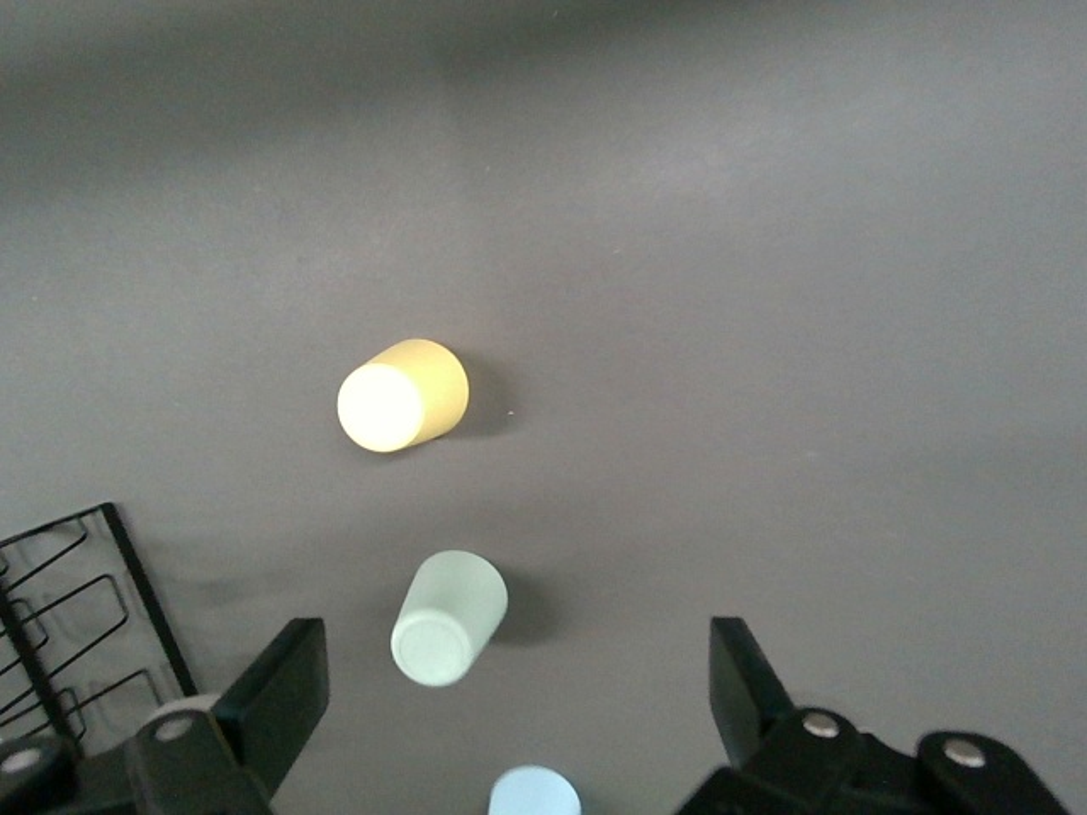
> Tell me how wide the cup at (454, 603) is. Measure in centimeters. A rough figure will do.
7cm
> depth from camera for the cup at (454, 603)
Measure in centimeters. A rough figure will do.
45cm
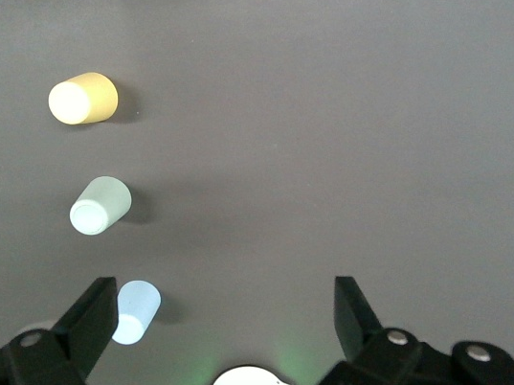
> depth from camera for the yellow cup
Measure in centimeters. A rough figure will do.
49cm
